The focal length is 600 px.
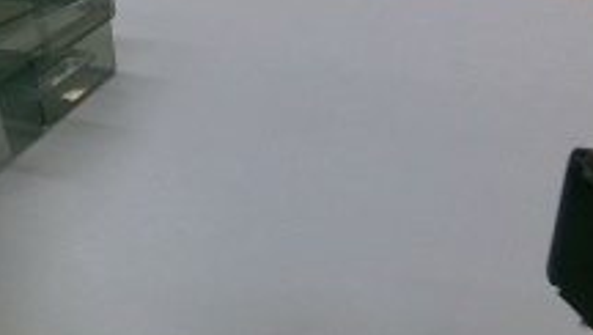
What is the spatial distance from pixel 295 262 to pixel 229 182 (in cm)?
4.9

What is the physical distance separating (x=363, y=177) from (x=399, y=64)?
3.87 inches

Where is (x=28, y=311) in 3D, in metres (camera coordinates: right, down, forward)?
(-0.084, 0.046, 0.181)

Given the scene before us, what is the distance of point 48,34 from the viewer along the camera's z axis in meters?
0.244

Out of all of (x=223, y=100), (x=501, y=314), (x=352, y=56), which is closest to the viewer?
(x=501, y=314)

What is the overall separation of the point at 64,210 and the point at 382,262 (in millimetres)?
118

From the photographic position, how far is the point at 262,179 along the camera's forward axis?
238 mm

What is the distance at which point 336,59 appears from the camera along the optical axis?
12.69 inches

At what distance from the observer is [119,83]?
0.300m

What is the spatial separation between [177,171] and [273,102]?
0.215 ft

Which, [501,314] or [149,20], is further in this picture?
[149,20]

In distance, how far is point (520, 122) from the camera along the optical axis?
0.896 feet

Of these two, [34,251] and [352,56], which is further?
[352,56]

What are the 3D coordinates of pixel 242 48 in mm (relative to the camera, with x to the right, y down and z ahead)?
(-31, -67, 333)

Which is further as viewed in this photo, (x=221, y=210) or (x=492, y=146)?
(x=492, y=146)

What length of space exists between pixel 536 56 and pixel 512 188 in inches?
4.54

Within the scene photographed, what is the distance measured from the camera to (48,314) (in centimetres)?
18.1

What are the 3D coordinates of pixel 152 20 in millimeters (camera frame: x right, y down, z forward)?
(-91, -93, 363)

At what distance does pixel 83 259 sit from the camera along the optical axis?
0.200 meters

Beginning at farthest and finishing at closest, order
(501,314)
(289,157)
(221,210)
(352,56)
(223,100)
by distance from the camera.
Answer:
(352,56) > (223,100) > (289,157) > (221,210) > (501,314)

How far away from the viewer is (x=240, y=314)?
0.606 feet

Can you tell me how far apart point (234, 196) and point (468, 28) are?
192 millimetres

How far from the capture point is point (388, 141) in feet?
0.854
